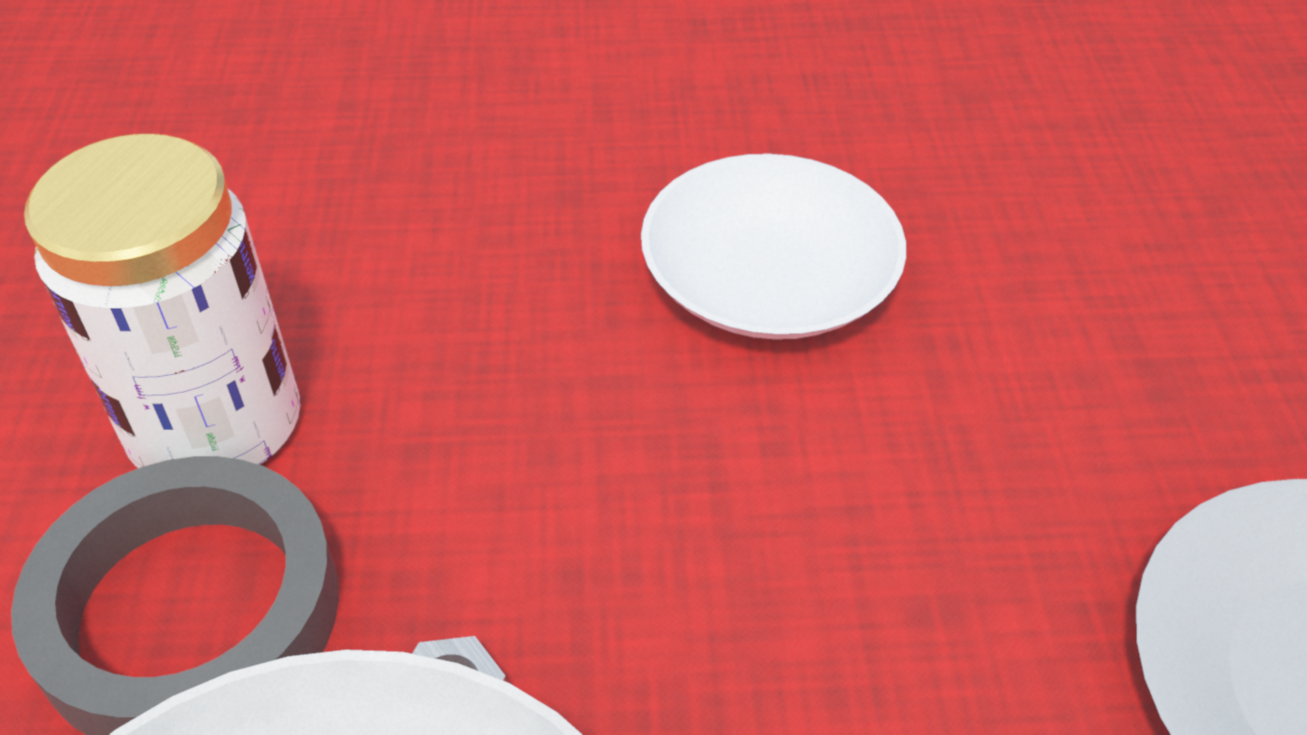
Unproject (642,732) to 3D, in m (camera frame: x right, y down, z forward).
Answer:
(-0.004, 0.121, 0.425)

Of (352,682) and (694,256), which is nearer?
(352,682)

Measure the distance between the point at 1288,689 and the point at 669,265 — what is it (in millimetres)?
286

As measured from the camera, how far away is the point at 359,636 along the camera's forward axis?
0.448 metres

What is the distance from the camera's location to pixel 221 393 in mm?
455

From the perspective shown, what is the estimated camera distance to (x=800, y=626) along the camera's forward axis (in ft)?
1.483

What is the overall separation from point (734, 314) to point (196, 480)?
0.743 ft

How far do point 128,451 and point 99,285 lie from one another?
95mm

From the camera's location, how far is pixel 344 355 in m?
0.536

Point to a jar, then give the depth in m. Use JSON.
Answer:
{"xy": [164, 299], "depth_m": 0.415}

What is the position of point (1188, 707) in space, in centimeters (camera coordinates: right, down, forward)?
(17.5, 11.1, 41.7)

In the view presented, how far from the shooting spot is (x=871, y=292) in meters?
0.543

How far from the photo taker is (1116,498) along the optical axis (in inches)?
19.30

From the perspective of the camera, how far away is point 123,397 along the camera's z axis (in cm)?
44.8

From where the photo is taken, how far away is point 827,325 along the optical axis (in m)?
0.515

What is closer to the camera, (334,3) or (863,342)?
(863,342)

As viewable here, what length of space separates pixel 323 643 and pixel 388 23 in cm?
38.5

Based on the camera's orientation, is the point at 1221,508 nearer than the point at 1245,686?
No
